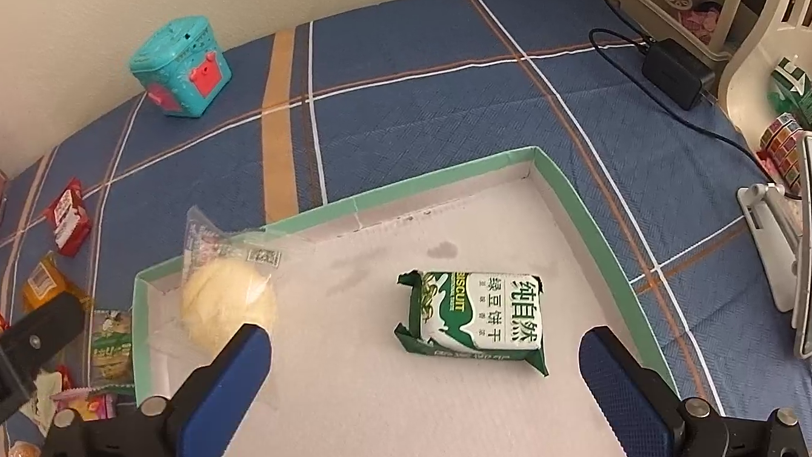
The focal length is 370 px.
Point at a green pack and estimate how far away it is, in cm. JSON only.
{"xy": [460, 314], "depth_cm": 18.1}
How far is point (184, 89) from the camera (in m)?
0.294
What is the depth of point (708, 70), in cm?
25.9
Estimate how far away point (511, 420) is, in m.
0.175
